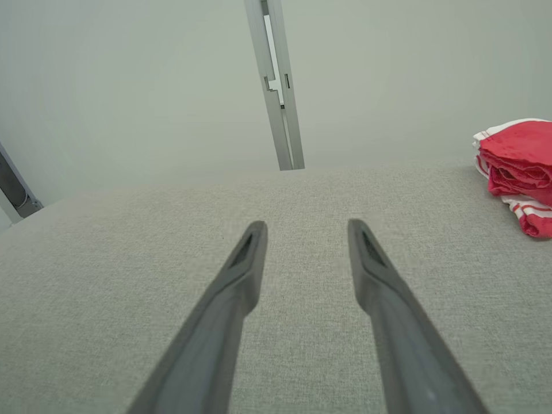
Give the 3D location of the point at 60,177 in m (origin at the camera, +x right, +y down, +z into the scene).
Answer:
(-0.786, -0.108, 1.078)

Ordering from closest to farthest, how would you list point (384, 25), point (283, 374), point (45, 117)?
point (283, 374) < point (384, 25) < point (45, 117)

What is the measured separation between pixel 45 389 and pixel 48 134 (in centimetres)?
102.3

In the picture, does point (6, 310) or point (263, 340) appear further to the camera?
point (6, 310)

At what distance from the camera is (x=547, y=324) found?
0.608ft

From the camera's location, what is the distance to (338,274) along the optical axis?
26.4cm

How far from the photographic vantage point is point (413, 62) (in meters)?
0.640

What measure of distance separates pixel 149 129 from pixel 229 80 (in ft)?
1.011

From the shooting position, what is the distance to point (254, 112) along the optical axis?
794 millimetres

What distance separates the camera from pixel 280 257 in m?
0.299

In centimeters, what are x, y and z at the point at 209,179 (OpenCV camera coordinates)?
(-12.3, -5.1, 54.4)

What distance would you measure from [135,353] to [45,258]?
0.260 m

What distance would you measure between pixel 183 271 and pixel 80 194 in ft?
1.541

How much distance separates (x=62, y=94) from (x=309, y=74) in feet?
2.496

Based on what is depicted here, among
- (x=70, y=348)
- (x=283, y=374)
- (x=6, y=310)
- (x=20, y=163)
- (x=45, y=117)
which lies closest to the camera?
(x=283, y=374)

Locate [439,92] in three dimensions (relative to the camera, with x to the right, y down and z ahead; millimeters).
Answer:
(398, -278, 658)

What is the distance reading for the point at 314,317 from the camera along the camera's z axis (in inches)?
9.19

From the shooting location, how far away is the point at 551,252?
234 millimetres

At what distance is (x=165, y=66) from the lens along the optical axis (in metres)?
0.783

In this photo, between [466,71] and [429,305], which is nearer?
[429,305]

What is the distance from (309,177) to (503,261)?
294 millimetres

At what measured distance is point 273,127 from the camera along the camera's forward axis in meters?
0.803

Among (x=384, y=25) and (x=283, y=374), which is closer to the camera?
(x=283, y=374)
